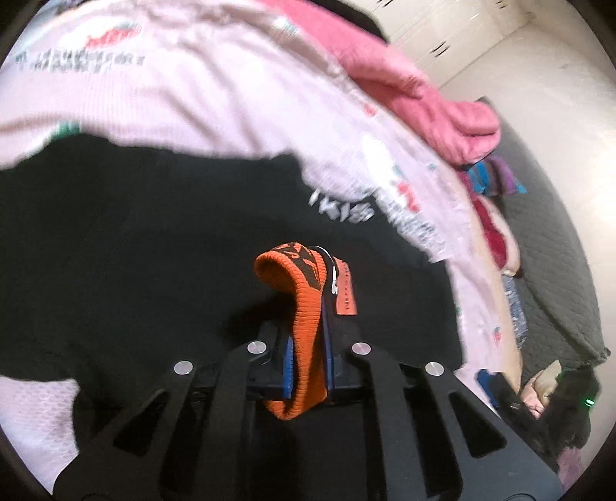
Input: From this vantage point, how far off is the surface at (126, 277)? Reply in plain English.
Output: Seen from the camera, the surface at (126, 277) lies at a depth of 0.103 m.
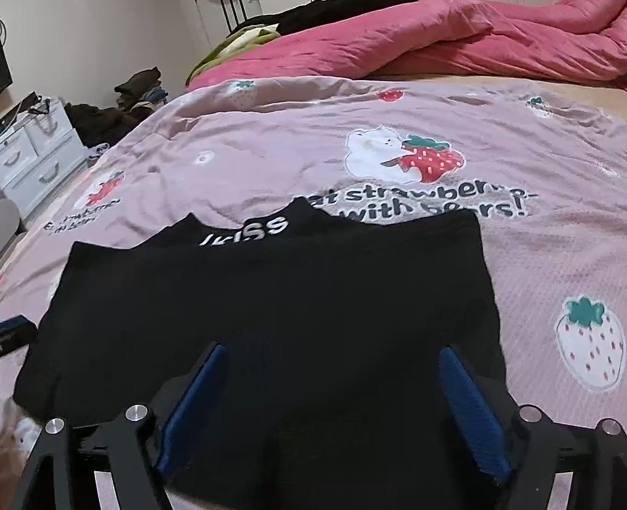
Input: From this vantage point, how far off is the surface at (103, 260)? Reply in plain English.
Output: Seen from the camera, the surface at (103, 260) lies at a depth of 0.303 m.
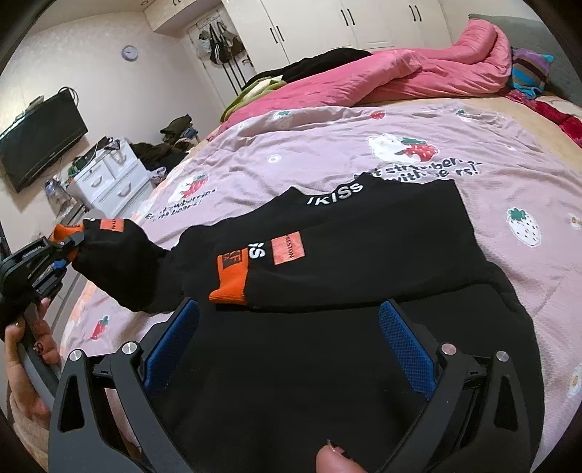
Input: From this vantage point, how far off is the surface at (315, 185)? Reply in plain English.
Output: Seen from the camera, the surface at (315, 185) lies at a depth of 0.394 m.
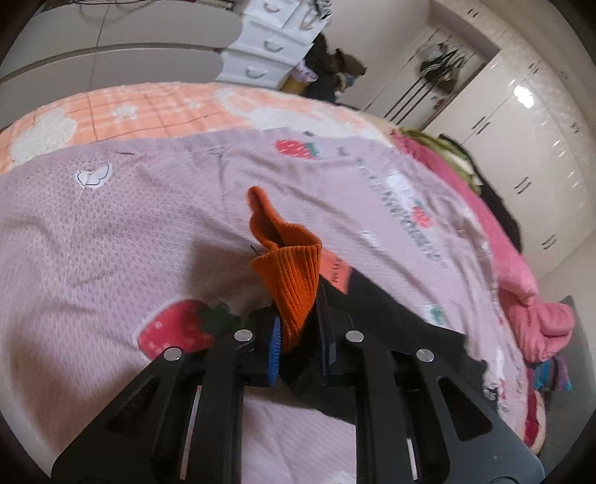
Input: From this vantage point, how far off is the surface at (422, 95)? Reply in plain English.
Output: Seen from the camera, the surface at (422, 95) lies at a depth of 2.233 m.
